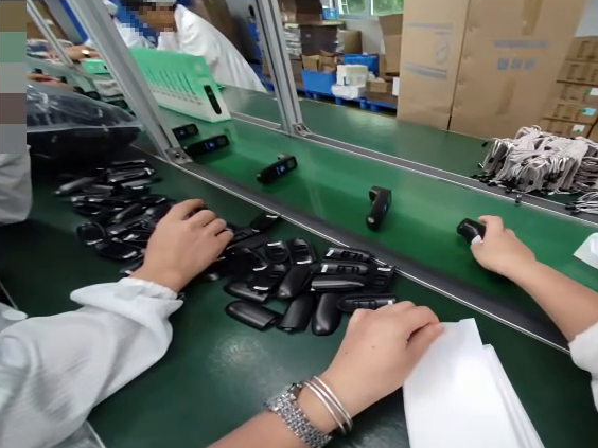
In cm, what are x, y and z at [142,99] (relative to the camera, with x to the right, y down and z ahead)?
(-28.5, -32.1, 83.4)

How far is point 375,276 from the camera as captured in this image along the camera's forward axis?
0.425 meters

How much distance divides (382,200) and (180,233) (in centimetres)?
32.3

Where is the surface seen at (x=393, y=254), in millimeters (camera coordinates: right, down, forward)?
(135, 58, 475)

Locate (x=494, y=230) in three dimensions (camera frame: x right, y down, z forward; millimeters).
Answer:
(258, 7, 402)

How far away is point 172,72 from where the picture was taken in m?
1.265

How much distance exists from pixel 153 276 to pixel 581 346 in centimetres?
47.0

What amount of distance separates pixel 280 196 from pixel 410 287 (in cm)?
39.0

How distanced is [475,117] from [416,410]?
1157mm

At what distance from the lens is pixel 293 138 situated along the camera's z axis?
1.119 meters

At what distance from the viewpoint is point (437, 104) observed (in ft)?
3.598

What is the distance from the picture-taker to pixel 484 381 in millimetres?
254

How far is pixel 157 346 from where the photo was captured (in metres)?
0.376

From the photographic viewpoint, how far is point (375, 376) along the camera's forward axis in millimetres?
237

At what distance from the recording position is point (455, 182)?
2.233 feet

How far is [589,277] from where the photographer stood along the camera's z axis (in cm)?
37.3

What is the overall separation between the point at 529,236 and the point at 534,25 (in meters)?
0.911
